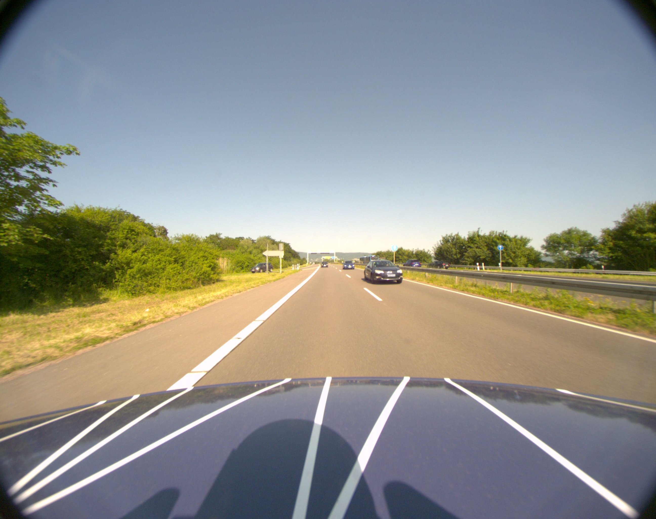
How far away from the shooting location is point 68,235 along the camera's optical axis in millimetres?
11829

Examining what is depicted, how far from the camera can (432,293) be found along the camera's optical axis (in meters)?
10.5

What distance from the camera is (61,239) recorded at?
11268mm

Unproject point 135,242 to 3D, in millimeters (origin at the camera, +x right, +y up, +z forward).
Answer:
(-12054, 1233, 14345)

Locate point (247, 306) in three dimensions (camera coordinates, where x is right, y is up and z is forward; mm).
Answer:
(-3174, -1712, 8892)

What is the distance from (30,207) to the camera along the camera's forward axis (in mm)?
8707

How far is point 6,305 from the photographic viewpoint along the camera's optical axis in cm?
1057

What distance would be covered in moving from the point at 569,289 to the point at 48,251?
21.1 meters

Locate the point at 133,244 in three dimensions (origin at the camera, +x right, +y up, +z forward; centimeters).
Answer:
(-1206, 105, 1417)

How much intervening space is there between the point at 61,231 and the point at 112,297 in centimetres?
418

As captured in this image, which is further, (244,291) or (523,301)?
(244,291)

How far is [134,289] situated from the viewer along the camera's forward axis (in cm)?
1224

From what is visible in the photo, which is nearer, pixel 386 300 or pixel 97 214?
pixel 386 300

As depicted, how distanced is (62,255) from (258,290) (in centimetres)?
966

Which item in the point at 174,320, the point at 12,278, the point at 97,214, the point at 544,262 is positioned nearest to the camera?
the point at 174,320

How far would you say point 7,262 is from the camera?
10.1 m

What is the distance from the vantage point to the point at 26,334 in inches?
248

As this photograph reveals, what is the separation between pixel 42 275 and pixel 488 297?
792 inches

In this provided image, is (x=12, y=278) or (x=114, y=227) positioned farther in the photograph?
(x=114, y=227)

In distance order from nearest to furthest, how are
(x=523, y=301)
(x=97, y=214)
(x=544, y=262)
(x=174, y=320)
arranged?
1. (x=174, y=320)
2. (x=523, y=301)
3. (x=97, y=214)
4. (x=544, y=262)

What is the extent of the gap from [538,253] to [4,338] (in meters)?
54.7

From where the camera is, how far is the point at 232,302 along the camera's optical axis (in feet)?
32.1

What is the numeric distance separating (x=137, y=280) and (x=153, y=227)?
5655cm
